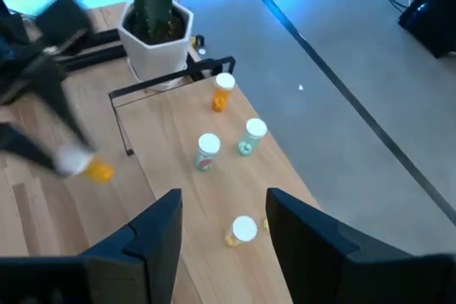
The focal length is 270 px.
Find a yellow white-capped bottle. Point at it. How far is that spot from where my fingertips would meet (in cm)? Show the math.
Where the fingertips would meet: pixel (229, 198), depth ≈ 10.9 cm
Yellow white-capped bottle: pixel (78, 161), depth ≈ 24.4 cm
Forward = object depth - fingertip depth = 24.4 - 10.9 = 13.5 cm
Right of the fingertips ≈ -12.3 cm
Down from the fingertips ≈ -1.0 cm
Straight-line distance = sqrt(forward^2 + right^2 + down^2) = sqrt(13.5^2 + (-12.3)^2 + (-1.0)^2) = 18.3 cm
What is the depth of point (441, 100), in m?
1.892
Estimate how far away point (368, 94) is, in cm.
184.8
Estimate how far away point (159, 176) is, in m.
0.363
